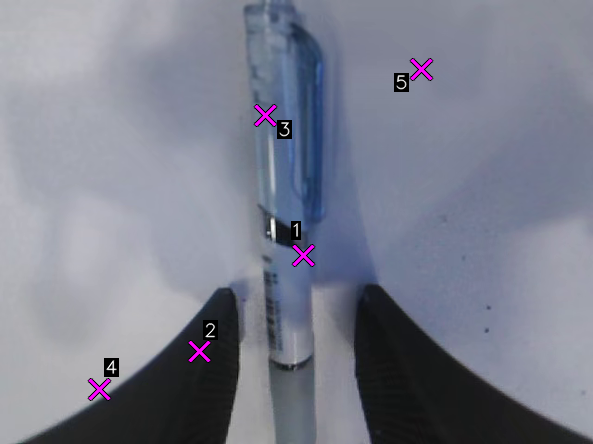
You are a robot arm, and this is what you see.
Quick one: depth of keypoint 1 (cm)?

10.7cm

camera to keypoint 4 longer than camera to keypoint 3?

yes

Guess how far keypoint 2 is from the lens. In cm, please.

8.6cm

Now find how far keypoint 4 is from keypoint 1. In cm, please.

7.9cm

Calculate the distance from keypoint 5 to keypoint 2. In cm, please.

7.5cm

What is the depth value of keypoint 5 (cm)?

10.0cm

